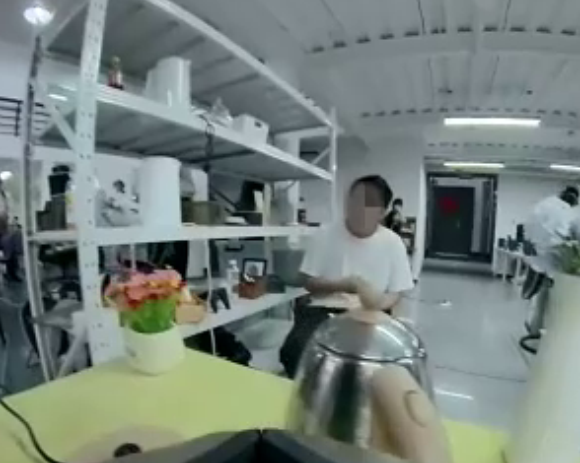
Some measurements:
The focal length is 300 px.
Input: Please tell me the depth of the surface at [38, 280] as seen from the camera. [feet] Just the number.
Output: 3.3
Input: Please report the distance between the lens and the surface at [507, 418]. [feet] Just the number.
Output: 4.5
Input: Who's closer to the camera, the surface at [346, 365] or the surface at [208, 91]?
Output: surface at [346, 365]
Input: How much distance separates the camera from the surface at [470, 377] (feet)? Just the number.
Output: 6.2
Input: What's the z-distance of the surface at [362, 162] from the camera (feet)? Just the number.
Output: 18.8
